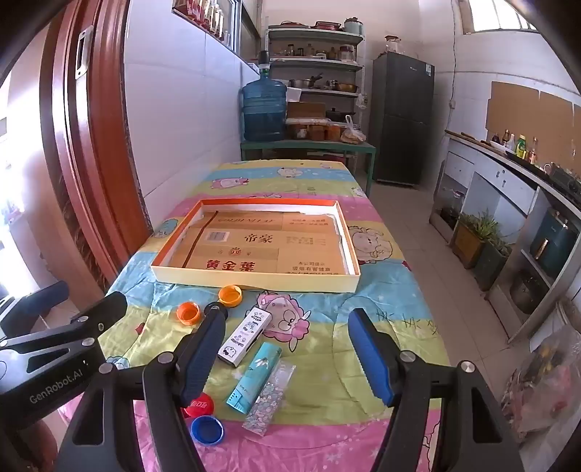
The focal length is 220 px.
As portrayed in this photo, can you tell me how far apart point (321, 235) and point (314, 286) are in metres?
0.13

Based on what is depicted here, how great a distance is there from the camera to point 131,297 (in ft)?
0.90

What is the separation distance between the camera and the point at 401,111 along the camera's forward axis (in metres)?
1.66

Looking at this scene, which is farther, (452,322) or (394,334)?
(452,322)

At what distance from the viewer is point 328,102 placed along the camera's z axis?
2016 mm

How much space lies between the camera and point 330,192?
57.6 centimetres

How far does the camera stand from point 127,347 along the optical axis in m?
0.21

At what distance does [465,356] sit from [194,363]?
107.3 centimetres

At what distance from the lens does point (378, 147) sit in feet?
6.42

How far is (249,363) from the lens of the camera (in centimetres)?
21.3

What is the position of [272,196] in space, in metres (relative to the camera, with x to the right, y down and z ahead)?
(-0.038, -0.142, 0.541)

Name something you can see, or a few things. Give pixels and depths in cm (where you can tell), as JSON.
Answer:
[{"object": "kitchen counter", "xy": [509, 174]}, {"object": "cartoon-print cloth", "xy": [381, 319], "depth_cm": 25.9}, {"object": "teal box", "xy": [254, 377], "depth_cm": 19.3}, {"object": "shallow cardboard-lined box", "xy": [254, 279], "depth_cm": 28.6}, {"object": "water jug", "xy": [265, 109]}, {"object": "dark fridge", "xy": [402, 116], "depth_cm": 169.6}]

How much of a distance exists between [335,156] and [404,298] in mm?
1886

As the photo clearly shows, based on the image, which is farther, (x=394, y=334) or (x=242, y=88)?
(x=242, y=88)

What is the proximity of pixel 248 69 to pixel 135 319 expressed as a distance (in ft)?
5.25

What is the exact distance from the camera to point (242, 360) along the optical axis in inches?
8.52

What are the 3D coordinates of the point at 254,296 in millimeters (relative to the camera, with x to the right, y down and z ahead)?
(-45, 56, 290)

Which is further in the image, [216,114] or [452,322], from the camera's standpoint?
[452,322]
